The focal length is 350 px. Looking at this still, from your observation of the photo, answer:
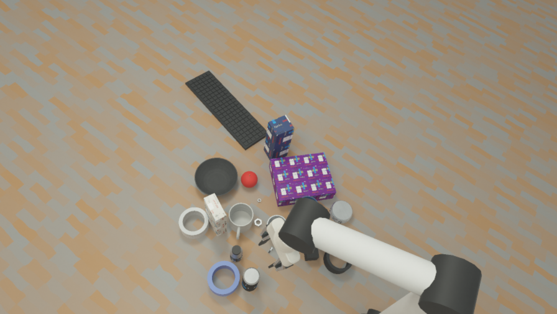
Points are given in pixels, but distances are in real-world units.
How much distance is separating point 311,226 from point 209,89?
1029 millimetres

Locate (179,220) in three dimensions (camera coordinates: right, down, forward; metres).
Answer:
(-0.345, 0.223, 1.226)

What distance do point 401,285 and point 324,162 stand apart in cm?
79.5

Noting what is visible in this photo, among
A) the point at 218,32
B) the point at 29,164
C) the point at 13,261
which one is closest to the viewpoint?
the point at 13,261

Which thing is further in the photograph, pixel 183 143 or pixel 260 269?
pixel 183 143

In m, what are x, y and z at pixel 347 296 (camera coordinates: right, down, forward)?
(0.238, 0.484, 1.213)

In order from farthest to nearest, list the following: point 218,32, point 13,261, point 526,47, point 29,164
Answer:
point 526,47
point 218,32
point 29,164
point 13,261

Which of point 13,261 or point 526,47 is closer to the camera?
point 13,261

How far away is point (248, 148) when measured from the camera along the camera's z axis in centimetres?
145.4

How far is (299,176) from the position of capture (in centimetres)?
135.1

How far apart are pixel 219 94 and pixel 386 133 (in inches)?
30.33

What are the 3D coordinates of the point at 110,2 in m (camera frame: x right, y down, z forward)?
(-0.856, -0.786, 1.782)

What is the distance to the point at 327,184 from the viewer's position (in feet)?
4.421

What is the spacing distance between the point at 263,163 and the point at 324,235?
75.7 centimetres

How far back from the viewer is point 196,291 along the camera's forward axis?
1165 millimetres

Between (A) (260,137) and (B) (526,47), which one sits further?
(B) (526,47)

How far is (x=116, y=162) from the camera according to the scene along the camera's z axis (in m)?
1.356

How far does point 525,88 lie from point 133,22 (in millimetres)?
2034

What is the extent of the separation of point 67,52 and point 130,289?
44.06 inches

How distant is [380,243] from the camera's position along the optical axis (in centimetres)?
66.5

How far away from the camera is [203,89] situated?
1559mm

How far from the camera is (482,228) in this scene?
4.606 ft

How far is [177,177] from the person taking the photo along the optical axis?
1.357 m
